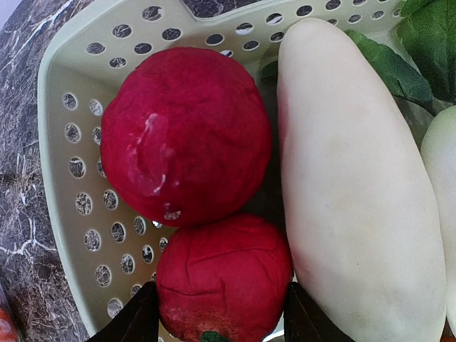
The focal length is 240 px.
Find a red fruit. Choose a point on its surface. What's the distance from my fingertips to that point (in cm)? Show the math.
Where the fingertips would meet: at (222, 295), depth ~ 9.4 cm
Red fruit: at (186, 128), depth ~ 7.5 cm
Forward = object depth - fingertip depth = 7.5 - 9.4 = -1.9 cm
Right of the fingertips ~ -1.1 cm
Down from the fingertips ~ -6.5 cm
Distance = sqrt(forward**2 + right**2 + down**2) = sqrt((-1.9)**2 + (-1.1)**2 + (-6.5)**2) = 6.9 cm
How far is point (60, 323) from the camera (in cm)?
19.6
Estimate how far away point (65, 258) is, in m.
0.075
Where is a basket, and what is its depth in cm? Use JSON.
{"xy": [110, 247], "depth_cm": 9.6}
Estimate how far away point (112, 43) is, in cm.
8.5
